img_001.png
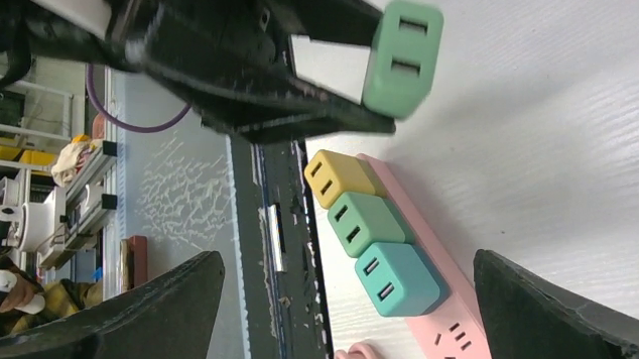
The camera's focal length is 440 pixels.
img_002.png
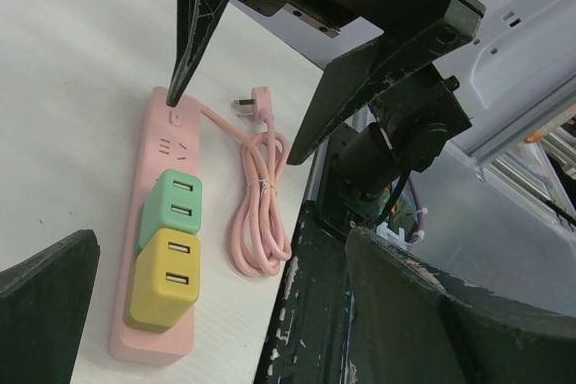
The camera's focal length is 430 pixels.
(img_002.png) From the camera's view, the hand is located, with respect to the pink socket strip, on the right.
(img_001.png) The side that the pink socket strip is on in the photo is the right.
